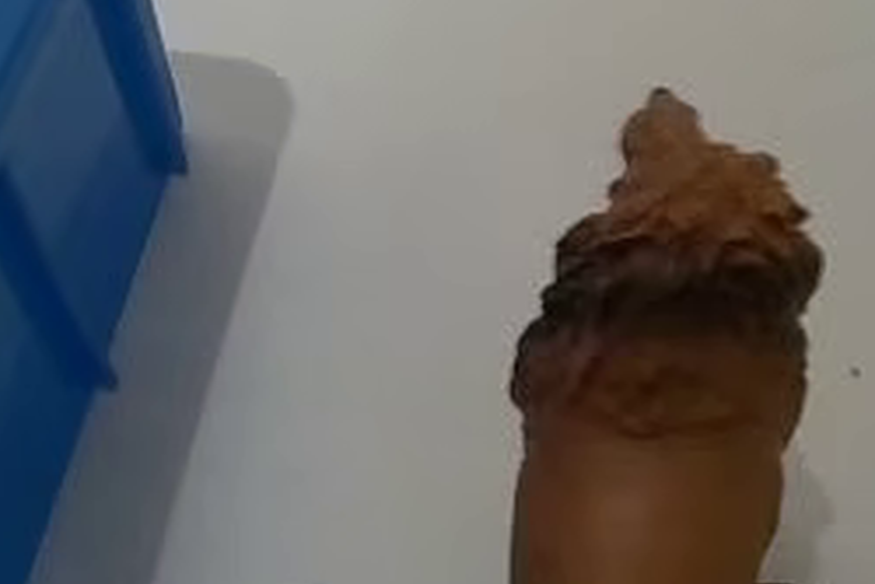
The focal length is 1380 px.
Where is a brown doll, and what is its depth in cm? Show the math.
Pixel: (663, 459)
Endpoints: (514, 489), (771, 544)
Size in the image = sqrt((771 - 514)**2 + (544 - 489)**2) = 263 px
True size ~ 3.0 cm
Distance from the camera = focal length * true size / size in the image = 1380 * 3.0 / 263 = 15.7 cm
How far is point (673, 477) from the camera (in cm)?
14.4
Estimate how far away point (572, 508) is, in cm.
14.4
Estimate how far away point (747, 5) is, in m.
0.272
